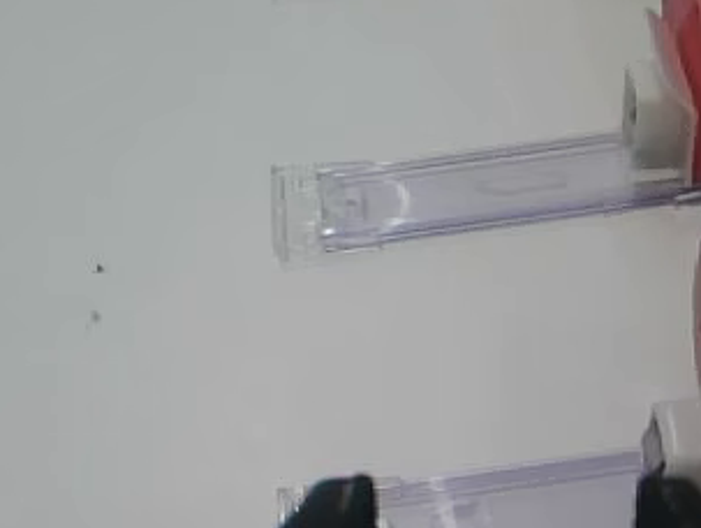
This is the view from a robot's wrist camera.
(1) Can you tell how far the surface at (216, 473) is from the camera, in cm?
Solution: 37.2 cm
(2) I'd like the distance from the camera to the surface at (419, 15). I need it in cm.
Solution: 47.4 cm
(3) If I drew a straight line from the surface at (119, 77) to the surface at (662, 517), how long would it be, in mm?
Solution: 413 mm
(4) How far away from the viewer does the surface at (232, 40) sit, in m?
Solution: 0.485 m
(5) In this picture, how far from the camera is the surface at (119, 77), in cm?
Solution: 48.4 cm
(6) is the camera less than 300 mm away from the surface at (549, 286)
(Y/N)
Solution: N
